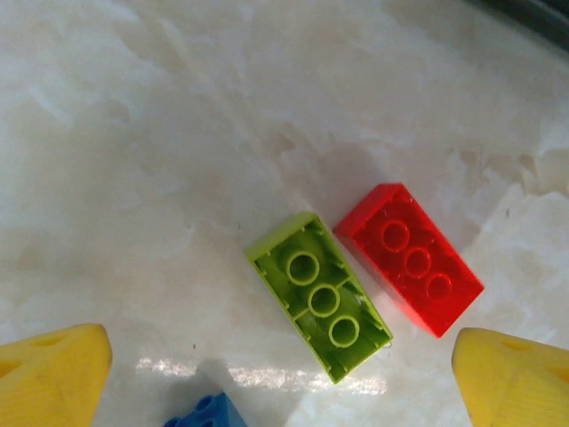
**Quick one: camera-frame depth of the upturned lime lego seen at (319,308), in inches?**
roughly 5.6 inches

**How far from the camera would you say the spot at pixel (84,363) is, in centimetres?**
roughly 8.3 centimetres

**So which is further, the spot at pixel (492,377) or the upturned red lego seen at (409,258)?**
the upturned red lego seen at (409,258)

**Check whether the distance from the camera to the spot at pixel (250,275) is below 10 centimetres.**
no

